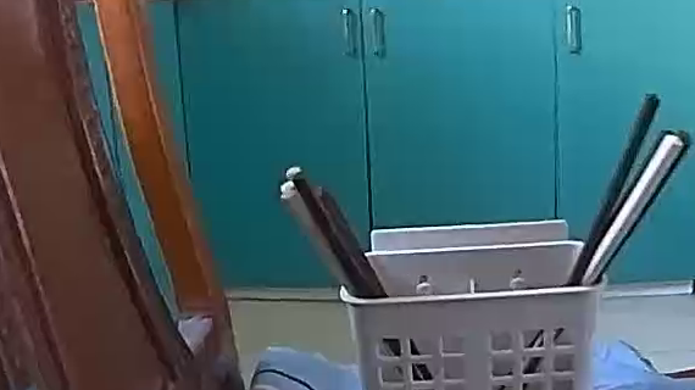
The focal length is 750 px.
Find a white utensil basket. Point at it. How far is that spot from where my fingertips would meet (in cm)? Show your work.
Where the fingertips would meet: at (375, 382), depth ≈ 13.1 cm
White utensil basket: at (478, 357), depth ≈ 41.5 cm
Forward = object depth - fingertip depth = 41.5 - 13.1 = 28.4 cm
Right of the fingertips ≈ 5.8 cm
Down from the fingertips ≈ 6.2 cm
Total distance = √(forward² + right² + down²) = √(28.4² + 5.8² + 6.2²) = 29.6 cm
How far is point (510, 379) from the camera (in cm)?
41.8
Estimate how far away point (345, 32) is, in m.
1.654
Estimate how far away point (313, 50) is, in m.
1.670
